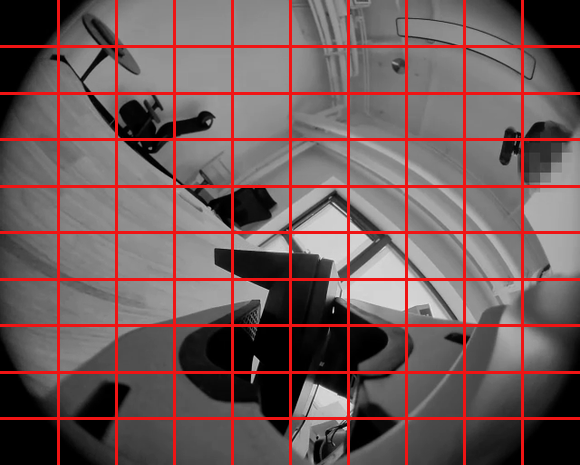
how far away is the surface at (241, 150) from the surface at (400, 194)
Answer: approx. 2.08 m
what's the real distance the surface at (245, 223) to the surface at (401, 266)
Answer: approx. 1.72 m
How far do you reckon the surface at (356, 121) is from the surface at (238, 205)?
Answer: approx. 2.27 m
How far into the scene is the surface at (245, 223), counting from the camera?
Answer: approx. 1.37 m
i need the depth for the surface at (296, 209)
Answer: approx. 1.67 m
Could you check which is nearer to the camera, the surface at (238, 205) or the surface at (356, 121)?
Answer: the surface at (238, 205)
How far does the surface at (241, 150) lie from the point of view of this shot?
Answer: approx. 1.75 m
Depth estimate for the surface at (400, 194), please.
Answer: approx. 1.16 m
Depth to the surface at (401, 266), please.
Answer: approx. 1.23 m
